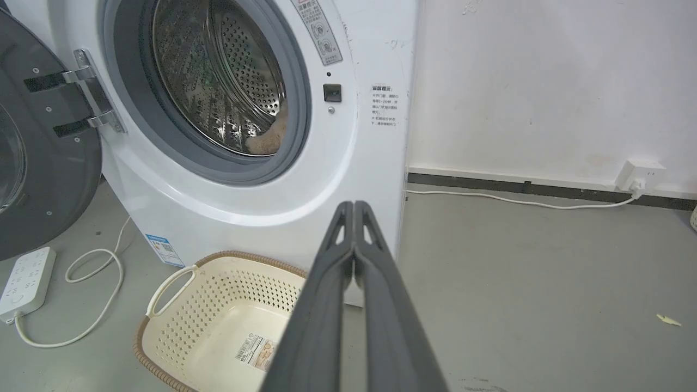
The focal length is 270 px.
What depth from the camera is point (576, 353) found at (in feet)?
1.645

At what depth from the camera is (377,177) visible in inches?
14.42

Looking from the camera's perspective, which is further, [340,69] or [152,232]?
[152,232]

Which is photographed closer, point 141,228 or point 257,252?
point 257,252

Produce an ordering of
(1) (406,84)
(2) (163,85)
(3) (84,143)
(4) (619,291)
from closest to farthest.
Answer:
(1) (406,84), (3) (84,143), (2) (163,85), (4) (619,291)

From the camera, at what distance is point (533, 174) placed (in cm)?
84.3

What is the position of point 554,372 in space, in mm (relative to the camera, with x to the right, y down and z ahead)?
(397, 341, 478)

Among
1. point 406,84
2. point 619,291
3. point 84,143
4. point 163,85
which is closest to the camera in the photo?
point 406,84

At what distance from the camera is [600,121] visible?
2.324 ft

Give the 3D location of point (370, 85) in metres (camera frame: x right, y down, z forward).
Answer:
(0.028, -0.121, 0.298)

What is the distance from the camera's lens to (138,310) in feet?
2.068

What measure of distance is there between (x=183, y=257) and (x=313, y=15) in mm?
633

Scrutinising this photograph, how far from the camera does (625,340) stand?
50.8cm

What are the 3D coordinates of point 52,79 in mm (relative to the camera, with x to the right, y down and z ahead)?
(-443, -172, 377)

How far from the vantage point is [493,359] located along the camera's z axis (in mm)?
506

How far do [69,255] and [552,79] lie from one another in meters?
1.504

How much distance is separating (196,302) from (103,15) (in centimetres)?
51.8

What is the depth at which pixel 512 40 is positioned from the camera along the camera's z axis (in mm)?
660

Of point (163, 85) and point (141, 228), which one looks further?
point (141, 228)

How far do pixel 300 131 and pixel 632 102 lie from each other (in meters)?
0.888

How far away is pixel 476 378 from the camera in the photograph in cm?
48.3

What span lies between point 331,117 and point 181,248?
0.521m

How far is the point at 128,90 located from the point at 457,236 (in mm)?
818
